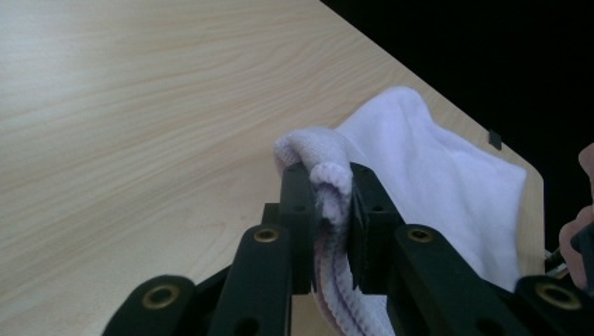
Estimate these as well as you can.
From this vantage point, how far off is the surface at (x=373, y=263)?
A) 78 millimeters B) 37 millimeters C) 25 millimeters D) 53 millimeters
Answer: A) 78 millimeters
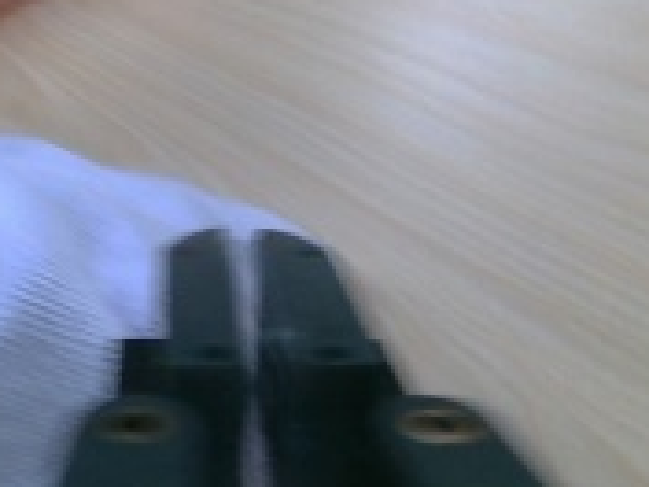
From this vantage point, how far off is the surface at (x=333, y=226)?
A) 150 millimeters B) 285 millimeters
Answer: B) 285 millimeters
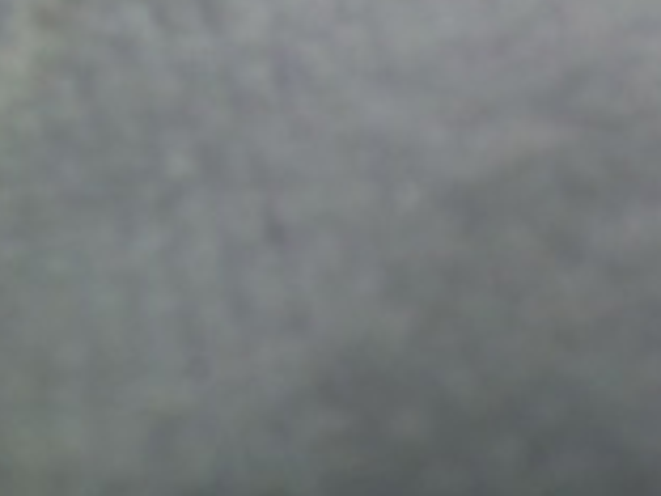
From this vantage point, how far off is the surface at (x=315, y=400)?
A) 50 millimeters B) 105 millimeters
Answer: A) 50 millimeters
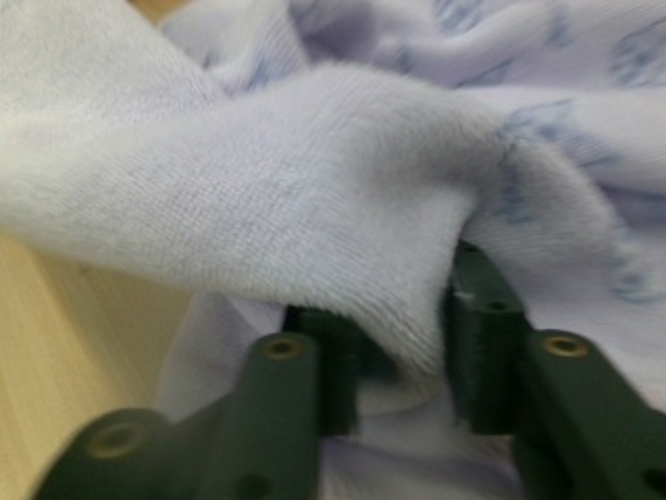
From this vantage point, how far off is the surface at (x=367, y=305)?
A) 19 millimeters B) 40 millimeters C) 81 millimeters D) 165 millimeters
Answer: C) 81 millimeters
